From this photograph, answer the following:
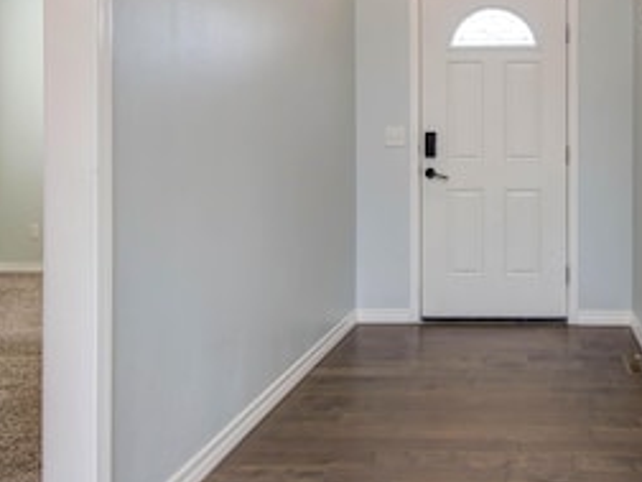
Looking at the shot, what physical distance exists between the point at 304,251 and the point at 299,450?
3.47 ft

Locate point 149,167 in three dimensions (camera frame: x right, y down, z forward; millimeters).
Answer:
(-438, -210, 2078)

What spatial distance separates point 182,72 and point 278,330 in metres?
1.27

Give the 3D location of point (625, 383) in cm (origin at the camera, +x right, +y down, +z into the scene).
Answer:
(133, 63, 300)

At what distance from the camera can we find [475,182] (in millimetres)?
4134

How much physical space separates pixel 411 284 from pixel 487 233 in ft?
1.78

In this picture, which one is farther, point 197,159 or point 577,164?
point 577,164

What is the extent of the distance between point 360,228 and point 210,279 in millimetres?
1947

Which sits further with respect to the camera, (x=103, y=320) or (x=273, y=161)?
(x=273, y=161)

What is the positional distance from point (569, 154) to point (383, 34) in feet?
4.27

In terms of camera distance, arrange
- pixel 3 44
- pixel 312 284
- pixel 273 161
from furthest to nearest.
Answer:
1. pixel 3 44
2. pixel 312 284
3. pixel 273 161

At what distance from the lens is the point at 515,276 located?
13.5ft

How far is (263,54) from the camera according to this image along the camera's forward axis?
9.33 feet

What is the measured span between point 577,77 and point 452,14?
82 centimetres

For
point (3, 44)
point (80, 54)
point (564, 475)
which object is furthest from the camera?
point (3, 44)

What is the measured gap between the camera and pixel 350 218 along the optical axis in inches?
167

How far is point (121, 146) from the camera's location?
6.38 ft

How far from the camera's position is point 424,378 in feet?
10.8

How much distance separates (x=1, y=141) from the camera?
697cm

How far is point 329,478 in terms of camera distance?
238 cm

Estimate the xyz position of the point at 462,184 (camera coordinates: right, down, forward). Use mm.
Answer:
(845, -332, 4157)

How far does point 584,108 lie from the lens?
3.88 metres

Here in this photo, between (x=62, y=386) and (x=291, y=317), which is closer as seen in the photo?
(x=62, y=386)
